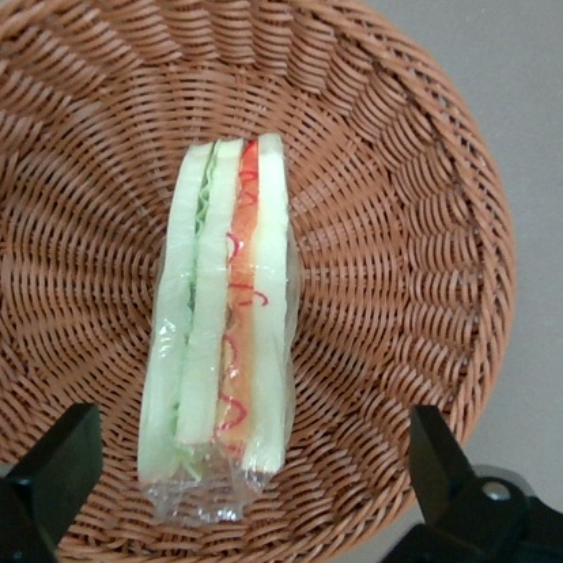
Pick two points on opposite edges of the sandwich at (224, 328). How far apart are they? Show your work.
True span ≈ 15.2 cm
Edges: (207, 522), (242, 139)
Apparent span = √((242 - 207)² + (522 - 139)²) = 385 px
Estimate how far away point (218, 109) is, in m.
0.265
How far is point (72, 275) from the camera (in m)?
0.274
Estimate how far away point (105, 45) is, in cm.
24.5
